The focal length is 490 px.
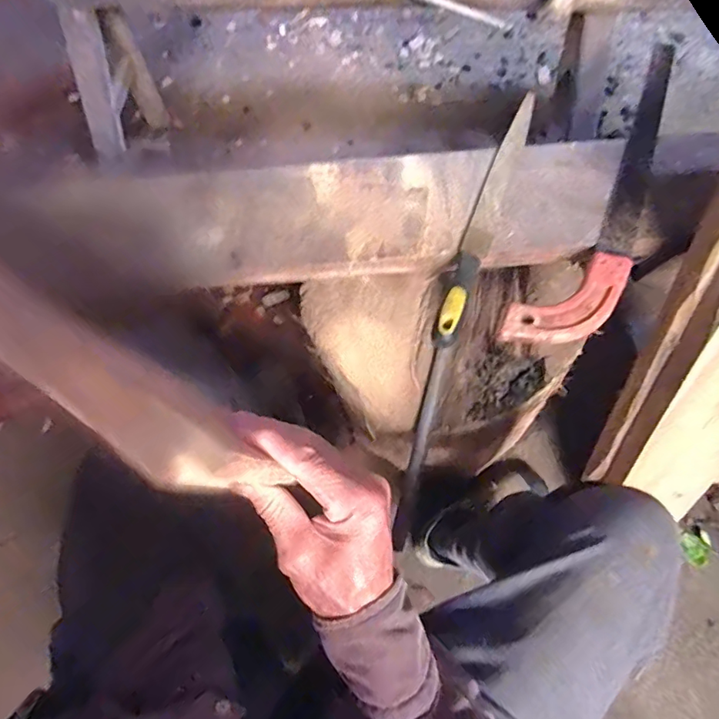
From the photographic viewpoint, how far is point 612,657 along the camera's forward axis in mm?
398

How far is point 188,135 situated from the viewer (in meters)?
1.248

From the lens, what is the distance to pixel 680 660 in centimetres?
81.2

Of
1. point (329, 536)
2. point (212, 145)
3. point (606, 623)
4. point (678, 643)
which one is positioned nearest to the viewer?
point (329, 536)

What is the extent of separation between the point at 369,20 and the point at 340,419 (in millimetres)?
1134

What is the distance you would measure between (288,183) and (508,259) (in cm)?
26.9

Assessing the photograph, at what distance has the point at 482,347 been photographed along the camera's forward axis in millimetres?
669

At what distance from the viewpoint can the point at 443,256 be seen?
1.756ft

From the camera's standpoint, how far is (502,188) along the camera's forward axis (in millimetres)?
564

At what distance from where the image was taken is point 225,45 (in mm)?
1366

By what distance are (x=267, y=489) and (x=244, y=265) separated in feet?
0.991

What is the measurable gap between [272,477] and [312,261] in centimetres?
29.4

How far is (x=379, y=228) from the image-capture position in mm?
547

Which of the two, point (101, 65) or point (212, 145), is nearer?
point (101, 65)

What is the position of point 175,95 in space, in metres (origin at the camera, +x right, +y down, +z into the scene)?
(-0.485, -0.696, 1.302)

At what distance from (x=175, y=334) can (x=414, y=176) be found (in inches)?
26.87

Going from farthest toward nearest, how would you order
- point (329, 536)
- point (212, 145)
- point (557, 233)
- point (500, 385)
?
point (212, 145) > point (500, 385) > point (557, 233) > point (329, 536)

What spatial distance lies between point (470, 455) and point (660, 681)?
49.2cm

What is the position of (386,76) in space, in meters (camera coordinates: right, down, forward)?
(0.072, -0.747, 1.307)

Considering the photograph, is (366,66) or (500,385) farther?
(366,66)

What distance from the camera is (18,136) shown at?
1.307 metres

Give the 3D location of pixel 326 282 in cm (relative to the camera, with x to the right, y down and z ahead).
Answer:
(-4.2, -9.9, 63.9)

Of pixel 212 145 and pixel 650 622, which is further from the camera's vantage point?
pixel 212 145
